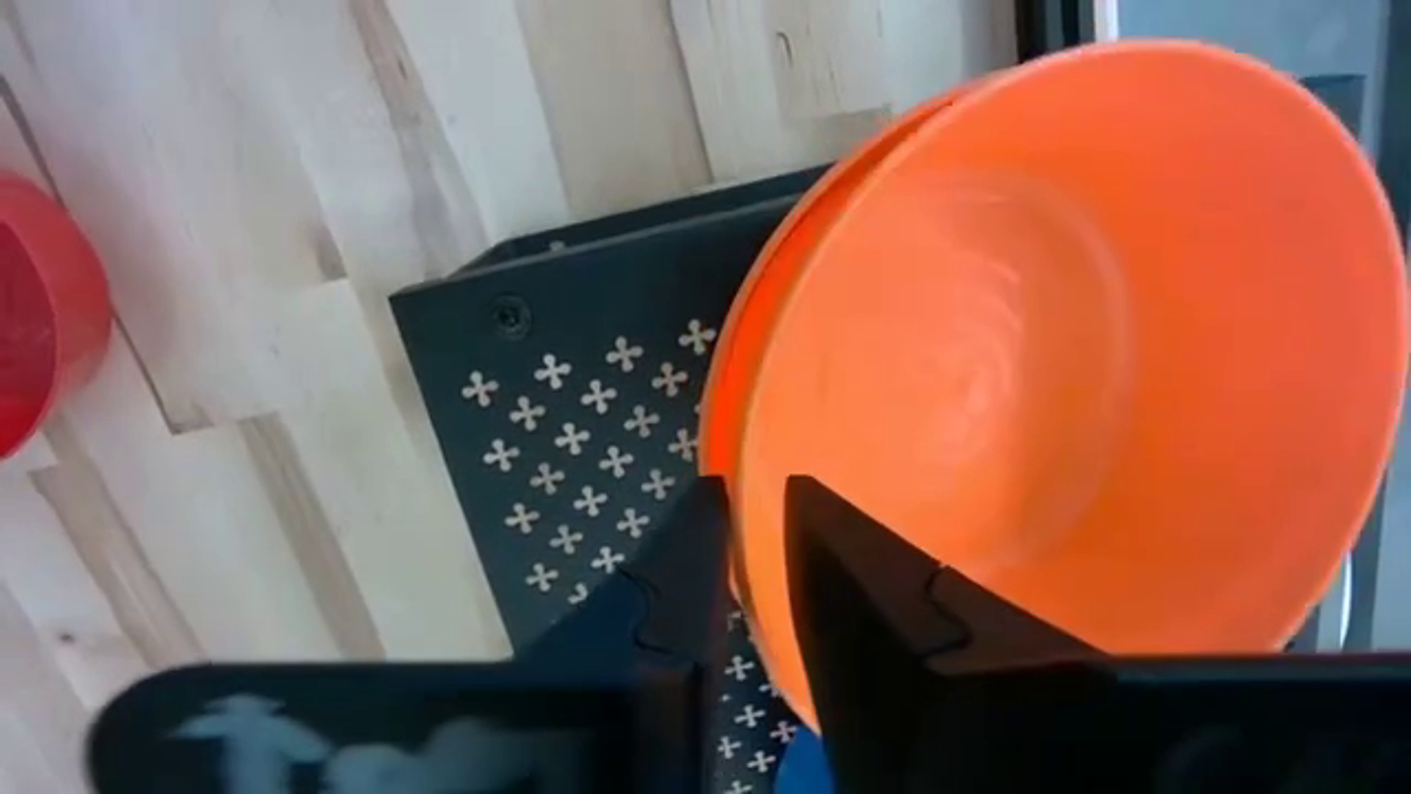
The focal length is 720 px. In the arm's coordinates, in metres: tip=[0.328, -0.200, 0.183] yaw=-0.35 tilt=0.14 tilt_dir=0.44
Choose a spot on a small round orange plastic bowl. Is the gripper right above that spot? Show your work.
Small round orange plastic bowl: at (1070, 342)
Going straight down, the gripper lands at: (681, 322)
Gap right in the image ≈ 0.070 m
Gap up in the image ≈ 0.019 m (as if seen from straight overhead; perspective puts the point's pixel below the landing spot)
Image right, in the arm's axes = (cos(yaw), sin(yaw)) = (cos(-0.35), sin(-0.35)) = (0.939, -0.343)
Image up, in the arm's axes = (-sin(yaw), cos(yaw)) = (0.343, 0.939)
Move = gap right × image right + gap up × image up = 0.070 × (0.939, -0.343) + 0.019 × (0.343, 0.939) = (0.072, -0.006) m
Target = tip + move = (0.328, -0.200) + (0.072, -0.006) = (0.400, -0.206) m
Distance to move = √(0.072² + (-0.006)²) = 0.072 m
Lined up (within 0.02 m)? 0.072 ≥ 0.02, so no
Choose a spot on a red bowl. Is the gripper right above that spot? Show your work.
Red bowl: at (56, 309)
Going straight down, the gripper lands at: (681, 322)
Gap right in the image ≈ -0.199 m
Gap up in the image ≈ 0.016 m
Image right, in the arm's axes = (cos(yaw), sin(yaw)) = (cos(-0.35), sin(-0.35)) = (0.939, -0.343)
Image up, in the arm's axes = (-sin(yaw), cos(yaw)) = (0.343, 0.939)
Move = gap right × image right + gap up × image up = -0.199 × (0.939, -0.343) + 0.016 × (0.343, 0.939) = (-0.181, 0.083) m
Target = tip + move = (0.328, -0.200) + (-0.181, 0.083) = (0.147, -0.117) m
Distance to move = √((-0.181)² + 0.083²) = 0.199 m
Lined up (within 0.02 m)? 0.199 ≥ 0.02, so no
